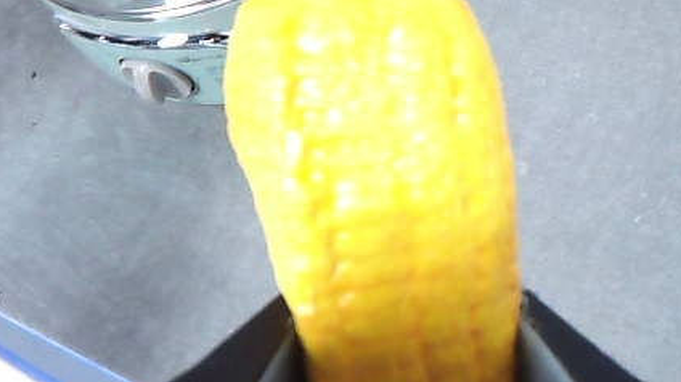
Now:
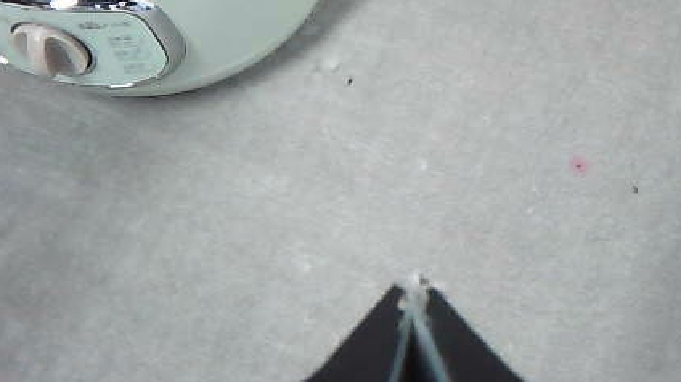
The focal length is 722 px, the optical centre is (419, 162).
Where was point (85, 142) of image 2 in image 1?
[201, 146]
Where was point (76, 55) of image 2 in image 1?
[179, 83]
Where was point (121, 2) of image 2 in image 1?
[214, 37]
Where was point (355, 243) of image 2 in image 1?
hidden
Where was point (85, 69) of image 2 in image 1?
[190, 93]
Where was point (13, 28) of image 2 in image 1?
[120, 62]
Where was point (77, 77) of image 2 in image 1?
[185, 99]
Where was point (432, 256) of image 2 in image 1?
[531, 266]
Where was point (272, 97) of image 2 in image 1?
hidden
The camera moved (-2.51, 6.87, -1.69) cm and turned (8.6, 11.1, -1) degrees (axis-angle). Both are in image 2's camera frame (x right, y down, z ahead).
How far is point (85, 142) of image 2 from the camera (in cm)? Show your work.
Match in image 1: (201, 146)
Lens distortion: small
With the camera's turn undone = (201, 146) rotated by (-8.6, -11.1, 1) degrees = (33, 253)
Disparity in y = 253 − 142 = 111 px
Pixels from centre = 253 − 162 = 91 px
Depth = (focal length × move down − pixels from centre × move ahead) / disparity = (722 × 6.87 − 91 × (-1.69)) / 111 = (4960.14 − (-153.79)) / 111 = 5113.93 / 111 = 46.1 cm
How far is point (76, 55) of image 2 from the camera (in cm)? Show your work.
Match in image 1: (179, 83)
Lens distortion: small
With the camera's turn undone = (179, 83) rotated by (-8.6, -11.1, 1) degrees = (13, 184)
Disparity in y = 184 − 55 = 129 px
Pixels from centre = 184 − 162 = 22 px
Depth = (focal length × move down − pixels from centre × move ahead) / disparity = (722 × 6.87 − 22 × (-1.69)) / 129 = (4960.14 − (-37.18)) / 129 = 4997.32 / 129 = 38.7 cm
